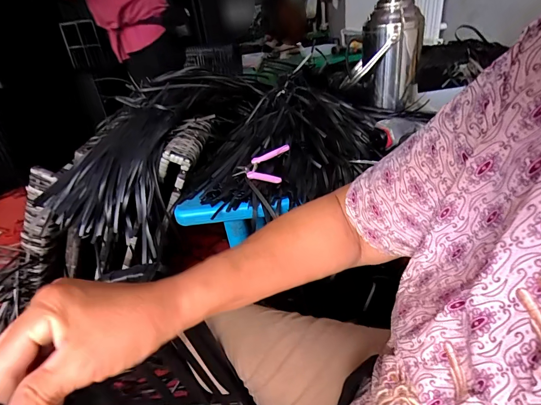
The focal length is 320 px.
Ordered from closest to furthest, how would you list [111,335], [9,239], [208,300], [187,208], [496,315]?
[496,315]
[111,335]
[208,300]
[187,208]
[9,239]

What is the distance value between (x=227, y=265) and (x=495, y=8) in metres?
1.814

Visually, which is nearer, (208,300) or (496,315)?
(496,315)

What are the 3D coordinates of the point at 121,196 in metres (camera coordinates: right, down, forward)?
(-0.327, -0.013, 0.704)

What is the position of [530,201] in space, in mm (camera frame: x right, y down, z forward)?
(135, -1, 167)

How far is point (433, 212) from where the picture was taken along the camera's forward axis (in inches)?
10.56

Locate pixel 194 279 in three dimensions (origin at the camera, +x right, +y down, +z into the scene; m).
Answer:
(-0.059, 0.060, 0.248)

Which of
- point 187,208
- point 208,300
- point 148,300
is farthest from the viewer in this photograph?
point 187,208

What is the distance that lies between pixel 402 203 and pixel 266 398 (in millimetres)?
313

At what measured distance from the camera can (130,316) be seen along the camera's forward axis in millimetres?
212

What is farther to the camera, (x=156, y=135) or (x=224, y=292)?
(x=156, y=135)

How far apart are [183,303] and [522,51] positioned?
27.2cm

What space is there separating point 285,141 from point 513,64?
2.279 ft

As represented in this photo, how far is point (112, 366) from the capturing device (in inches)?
8.02

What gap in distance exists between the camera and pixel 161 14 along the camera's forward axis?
130.4 centimetres

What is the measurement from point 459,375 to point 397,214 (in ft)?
0.432

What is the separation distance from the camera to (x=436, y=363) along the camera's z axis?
0.218 metres

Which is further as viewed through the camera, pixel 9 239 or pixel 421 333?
pixel 9 239

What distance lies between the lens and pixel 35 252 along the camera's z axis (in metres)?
0.881

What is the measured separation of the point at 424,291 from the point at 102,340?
245 millimetres

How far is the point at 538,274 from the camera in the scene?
165 millimetres

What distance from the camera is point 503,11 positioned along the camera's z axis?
1424mm

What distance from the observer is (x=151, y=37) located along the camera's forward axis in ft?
4.614
